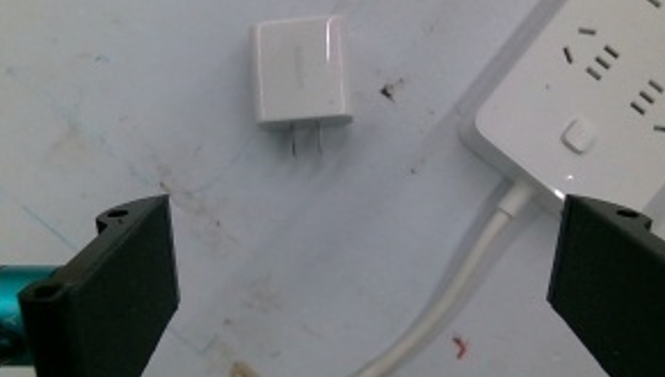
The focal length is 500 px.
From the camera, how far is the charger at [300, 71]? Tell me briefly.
From the viewpoint of this photo, the charger at [300, 71] is 0.235 metres away.

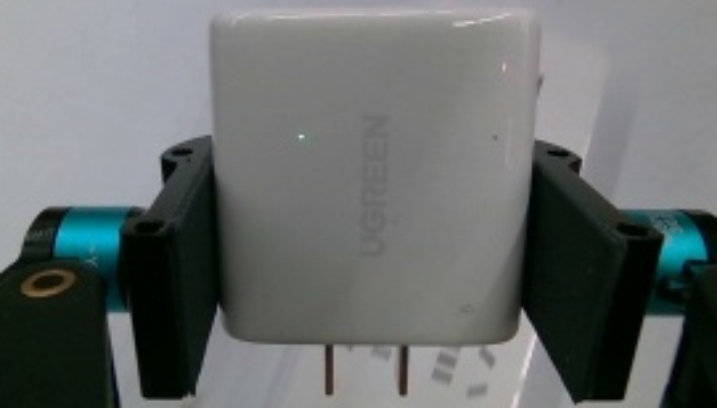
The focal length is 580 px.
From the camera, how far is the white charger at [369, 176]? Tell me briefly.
From the viewpoint of this photo, the white charger at [369, 176] is 0.087 metres away.

